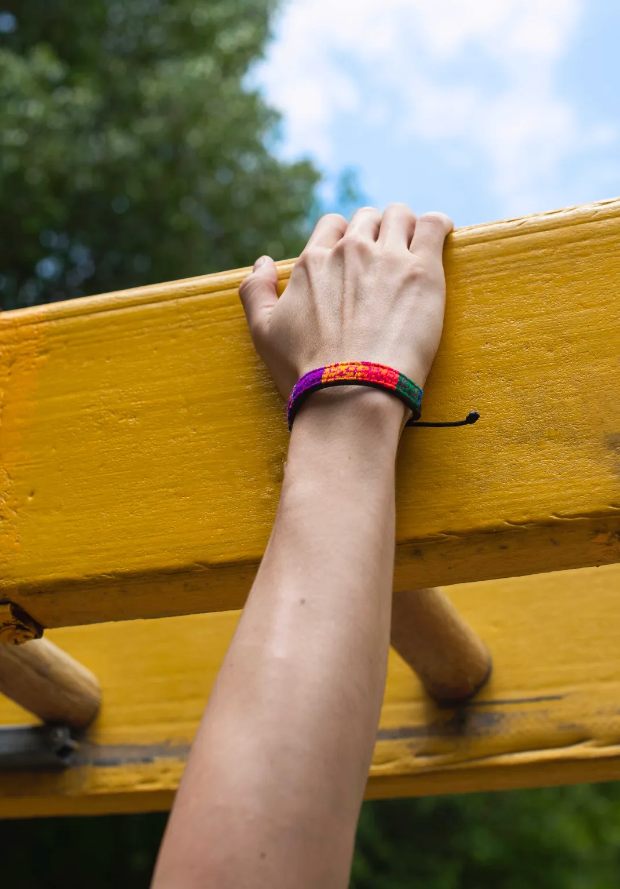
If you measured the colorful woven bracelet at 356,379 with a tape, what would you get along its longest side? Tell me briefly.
Probably 6.0 cm.
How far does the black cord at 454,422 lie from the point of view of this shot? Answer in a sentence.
That's 61.4 cm.
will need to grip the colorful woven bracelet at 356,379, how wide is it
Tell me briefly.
roughly 1.1 cm
